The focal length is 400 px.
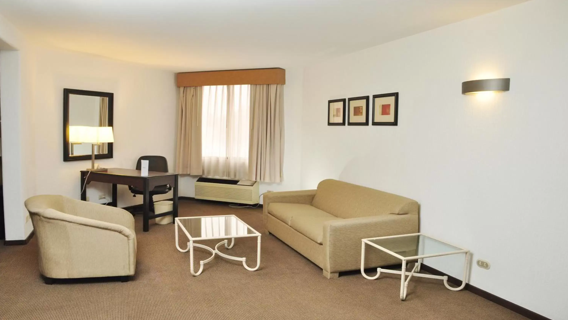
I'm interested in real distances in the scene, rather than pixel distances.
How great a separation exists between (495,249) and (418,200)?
89cm

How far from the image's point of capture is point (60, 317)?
263 cm

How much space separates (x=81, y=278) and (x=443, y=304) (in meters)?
2.86

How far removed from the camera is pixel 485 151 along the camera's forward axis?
3084 millimetres

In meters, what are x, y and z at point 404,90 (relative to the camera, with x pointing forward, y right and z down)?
(3.95, 1.19, -0.69)

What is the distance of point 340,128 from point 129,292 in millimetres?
3031

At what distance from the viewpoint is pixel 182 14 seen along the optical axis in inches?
127

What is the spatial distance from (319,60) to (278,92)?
3.14 feet

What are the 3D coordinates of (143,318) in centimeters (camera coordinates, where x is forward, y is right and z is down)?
(266, -94, 106)

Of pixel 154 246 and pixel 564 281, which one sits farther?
pixel 154 246

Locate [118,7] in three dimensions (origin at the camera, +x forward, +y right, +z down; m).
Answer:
(3.10, -1.29, -1.18)

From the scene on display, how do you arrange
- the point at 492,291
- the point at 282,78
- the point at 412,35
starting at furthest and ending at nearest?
the point at 282,78, the point at 412,35, the point at 492,291

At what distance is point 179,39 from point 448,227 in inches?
126

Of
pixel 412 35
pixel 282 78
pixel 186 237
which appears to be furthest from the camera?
pixel 282 78

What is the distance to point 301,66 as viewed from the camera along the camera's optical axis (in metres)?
5.83

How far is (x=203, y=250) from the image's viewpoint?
4.12 m

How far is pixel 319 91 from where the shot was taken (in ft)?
17.9

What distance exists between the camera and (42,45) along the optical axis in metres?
4.68

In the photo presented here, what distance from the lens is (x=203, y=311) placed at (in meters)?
2.78

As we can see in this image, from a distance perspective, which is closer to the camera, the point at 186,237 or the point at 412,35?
the point at 412,35

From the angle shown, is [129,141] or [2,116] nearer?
[2,116]

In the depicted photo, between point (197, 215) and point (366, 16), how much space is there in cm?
367

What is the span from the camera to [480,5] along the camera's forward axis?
2.88m
